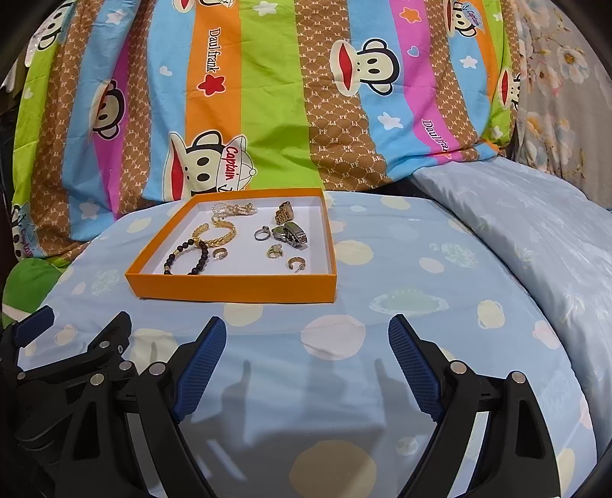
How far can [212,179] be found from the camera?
44.8 cm

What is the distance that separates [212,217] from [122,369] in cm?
28.9

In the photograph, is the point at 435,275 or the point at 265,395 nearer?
the point at 265,395

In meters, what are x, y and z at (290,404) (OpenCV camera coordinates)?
(-0.011, 0.094, 0.131)

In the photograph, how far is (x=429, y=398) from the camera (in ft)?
0.20

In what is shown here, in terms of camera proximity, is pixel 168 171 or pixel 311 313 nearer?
pixel 311 313

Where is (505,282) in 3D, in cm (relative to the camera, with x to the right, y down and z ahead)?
(23.4, 2.9, 20.5)

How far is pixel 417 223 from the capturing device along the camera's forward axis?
31.4cm

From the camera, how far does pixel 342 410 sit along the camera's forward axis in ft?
0.41

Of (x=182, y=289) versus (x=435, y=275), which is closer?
(x=182, y=289)

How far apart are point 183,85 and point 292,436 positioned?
2.134ft

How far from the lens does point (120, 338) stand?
0.345 feet

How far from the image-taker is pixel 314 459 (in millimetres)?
100

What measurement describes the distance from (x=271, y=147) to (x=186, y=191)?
0.685 feet

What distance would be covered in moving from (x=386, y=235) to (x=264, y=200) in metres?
0.19

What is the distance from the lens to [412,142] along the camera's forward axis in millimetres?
470

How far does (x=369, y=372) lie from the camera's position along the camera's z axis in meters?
0.15
